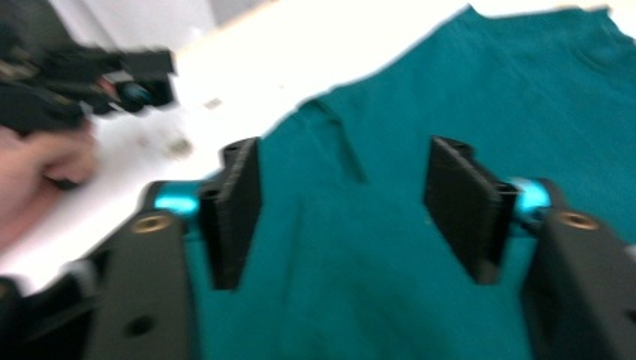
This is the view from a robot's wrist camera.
- Tell me the distance from the viewpoint to the teal shirt at (x=464, y=105). A rough figure will do.
- 9 inches from the camera.
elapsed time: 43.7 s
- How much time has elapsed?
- 43.7 s
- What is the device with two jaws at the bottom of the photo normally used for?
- Gripping and picking things up
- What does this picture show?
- A dark two-jawed gripper is held open over teal fabric on a white surface, with a blurry hand and another dark device at the left.
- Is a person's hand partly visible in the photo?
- Yes, part of a hand can be seen.
- What distance is the point at (x=132, y=63) from the camera at? A rough figure will do.
- Close to 11 inches.
